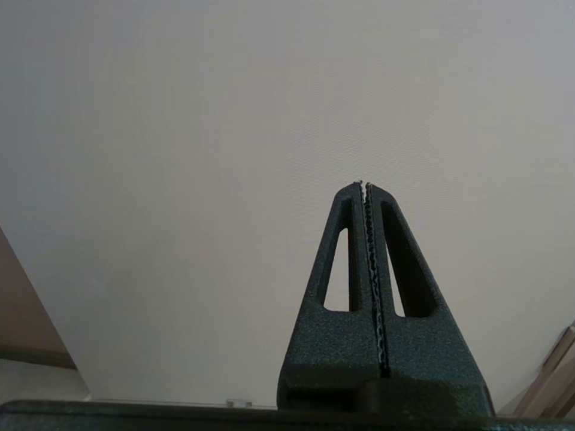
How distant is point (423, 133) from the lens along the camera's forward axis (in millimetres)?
433

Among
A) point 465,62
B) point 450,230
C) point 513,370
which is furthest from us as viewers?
point 513,370

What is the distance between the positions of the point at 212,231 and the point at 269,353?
29.2cm

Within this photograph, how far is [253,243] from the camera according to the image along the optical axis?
56.9 centimetres

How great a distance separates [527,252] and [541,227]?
0.045m

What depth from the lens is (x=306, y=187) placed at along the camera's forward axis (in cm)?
49.9

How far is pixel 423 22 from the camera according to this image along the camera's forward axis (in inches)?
14.57

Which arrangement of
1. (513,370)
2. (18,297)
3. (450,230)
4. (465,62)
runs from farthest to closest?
(18,297), (513,370), (450,230), (465,62)

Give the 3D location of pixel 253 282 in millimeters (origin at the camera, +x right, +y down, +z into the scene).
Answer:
(-51, 106, 618)

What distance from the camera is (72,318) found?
745 mm

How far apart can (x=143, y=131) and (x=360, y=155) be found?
10.31 inches

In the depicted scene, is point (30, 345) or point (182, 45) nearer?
point (182, 45)

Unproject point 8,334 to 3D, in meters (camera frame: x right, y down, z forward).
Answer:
(-0.655, 0.283, 0.982)

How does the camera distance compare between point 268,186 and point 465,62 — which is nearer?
point 465,62

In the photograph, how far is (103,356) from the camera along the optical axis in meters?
0.811

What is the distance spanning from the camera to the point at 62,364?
0.988 metres

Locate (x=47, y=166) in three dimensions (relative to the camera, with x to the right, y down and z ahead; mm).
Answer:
(-312, -65, 541)

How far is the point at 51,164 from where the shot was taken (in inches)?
21.21

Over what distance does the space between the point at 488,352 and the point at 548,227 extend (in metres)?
0.276

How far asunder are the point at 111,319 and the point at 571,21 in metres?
0.793

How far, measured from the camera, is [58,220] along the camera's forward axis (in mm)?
599

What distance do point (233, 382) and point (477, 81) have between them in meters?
0.710

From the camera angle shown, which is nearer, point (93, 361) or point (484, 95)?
point (484, 95)
